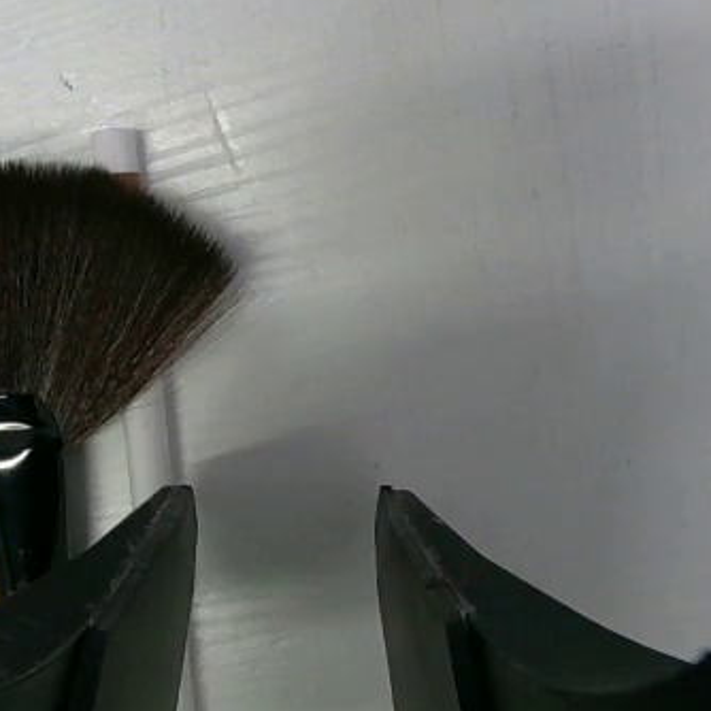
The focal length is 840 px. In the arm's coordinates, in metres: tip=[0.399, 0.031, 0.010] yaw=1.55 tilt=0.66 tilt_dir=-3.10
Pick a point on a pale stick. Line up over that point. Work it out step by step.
Pale stick: at (152, 435)
Going straight down, the gripper lands at: (285, 491)
Error right in the picture ≈ -0.024 m
Error up in the picture ≈ 0.010 m
Picture right, in the arm's axes = (cos(yaw), sin(yaw)) = (cos(1.55), sin(1.55)) = (0.021, 1.000)
Picture up, in the arm's axes = (-sin(yaw), cos(yaw)) = (-1.000, 0.021)
Move = error right × picture right + error up × picture up = -0.024 × (0.021, 1.000) + 0.010 × (-1.000, 0.021) = (-0.011, -0.024) m
New position = tip + move = (0.399, 0.031) + (-0.011, -0.024) = (0.388, 0.007) m
Distance to move = √((-0.011)² + (-0.024)²) = 0.026 m
Lined up already (within 0.02 m)? 0.026 ≥ 0.02, so no
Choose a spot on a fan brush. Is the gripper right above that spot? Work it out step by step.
Fan brush: at (24, 286)
Going straight down, the gripper lands at: (285, 491)
Error right in the picture ≈ -0.044 m
Error up in the picture ≈ 0.039 m
Picture right, in the arm's axes = (cos(yaw), sin(yaw)) = (cos(1.55), sin(1.55)) = (0.021, 1.000)
Picture up, in the arm's axes = (-sin(yaw), cos(yaw)) = (-1.000, 0.021)
Move = error right × picture right + error up × picture up = -0.044 × (0.021, 1.000) + 0.039 × (-1.000, 0.021) = (-0.040, -0.043) m
New position = tip + move = (0.399, 0.031) + (-0.040, -0.043) = (0.359, -0.012) m
Distance to move = √((-0.040)² + (-0.043)²) = 0.059 m
Lined up (within 0.02 m)? 0.059 ≥ 0.02, so no
